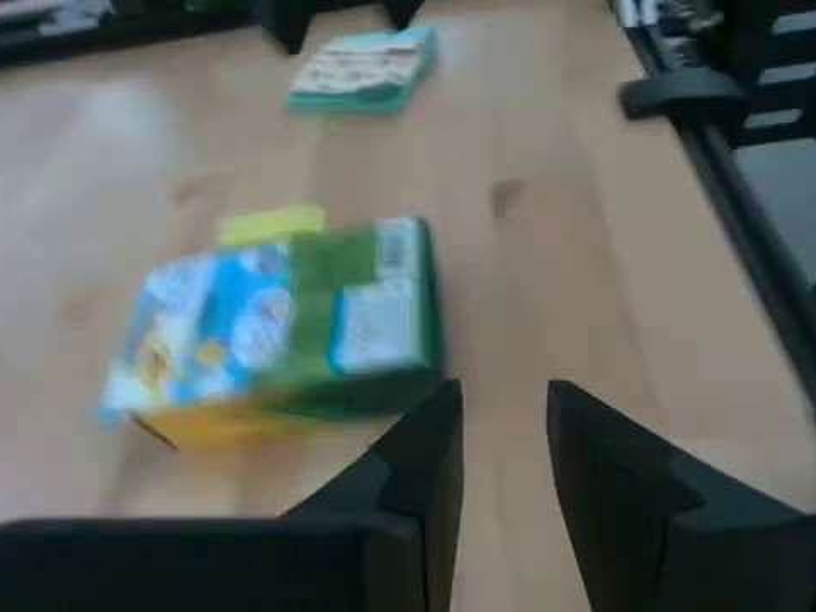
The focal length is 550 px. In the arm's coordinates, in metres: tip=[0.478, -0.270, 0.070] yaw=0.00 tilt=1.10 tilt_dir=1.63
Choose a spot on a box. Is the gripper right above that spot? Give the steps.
Box: at (291, 334)
Going straight down, the gripper lands at: (521, 538)
Gap right in the image: about -0.073 m
Gap up in the image: about 0.062 m
Image right, in the arm's axes = (cos(yaw), sin(yaw)) = (cos(0.00), sin(0.00)) = (1.000, 0.000)
Image up, in the arm's axes = (-sin(yaw), cos(yaw)) = (0.000, 1.000)
Move = gap right * image right + gap up * image up = -0.073 * (1.000, 0.000) + 0.062 * (0.000, 1.000) = (-0.073, 0.062) m
Target = tip + move = (0.478, -0.270) + (-0.073, 0.062) = (0.405, -0.208) m
Length of the move = sqrt((-0.073)^2 + 0.062^2) = 0.096 m
Lined up (within 0.02 m)? 0.096 >= 0.02, so no
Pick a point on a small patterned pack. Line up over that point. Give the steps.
Small patterned pack: at (362, 68)
Going straight down, the gripper lands at: (521, 538)
Gap right in the image: about -0.077 m
Gap up in the image: about 0.287 m
Image right, in the arm's axes = (cos(yaw), sin(yaw)) = (cos(0.00), sin(0.00)) = (1.000, 0.000)
Image up, in the arm's axes = (-sin(yaw), cos(yaw)) = (0.000, 1.000)
Move = gap right * image right + gap up * image up = -0.077 * (1.000, 0.000) + 0.287 * (0.000, 1.000) = (-0.077, 0.287) m
Target = tip + move = (0.478, -0.270) + (-0.077, 0.287) = (0.401, 0.017) m
Length of the move = sqrt((-0.077)^2 + 0.287^2) = 0.297 m
Lined up before the move (within 0.02 m)? 0.297 >= 0.02, so no
